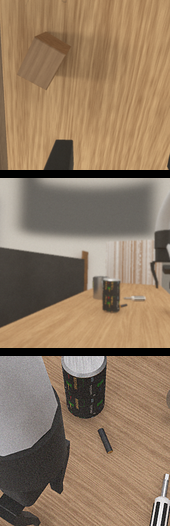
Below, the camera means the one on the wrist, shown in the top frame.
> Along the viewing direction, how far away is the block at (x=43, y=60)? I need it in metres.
roughly 0.122 metres
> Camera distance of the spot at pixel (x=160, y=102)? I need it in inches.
roughly 6.6 inches
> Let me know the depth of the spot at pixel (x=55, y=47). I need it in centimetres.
roughly 12.3 centimetres
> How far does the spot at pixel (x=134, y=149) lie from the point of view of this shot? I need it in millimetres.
roughly 188 millimetres
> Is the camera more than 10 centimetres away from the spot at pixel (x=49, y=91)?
yes
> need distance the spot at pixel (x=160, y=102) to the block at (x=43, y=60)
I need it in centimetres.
roughly 11.1 centimetres
